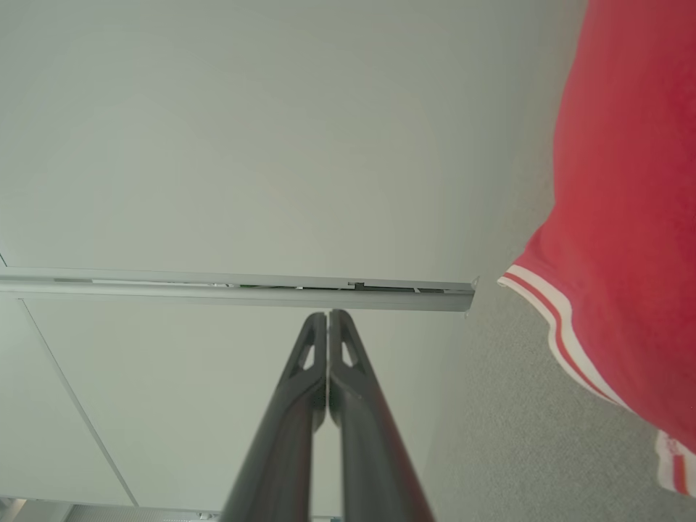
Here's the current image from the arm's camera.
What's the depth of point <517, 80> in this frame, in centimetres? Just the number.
55.4

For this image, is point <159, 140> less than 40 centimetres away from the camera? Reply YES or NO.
NO

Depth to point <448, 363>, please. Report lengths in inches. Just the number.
33.0

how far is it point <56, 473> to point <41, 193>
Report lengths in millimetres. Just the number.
877

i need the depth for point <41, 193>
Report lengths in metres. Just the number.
0.652

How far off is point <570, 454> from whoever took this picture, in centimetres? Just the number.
22.8

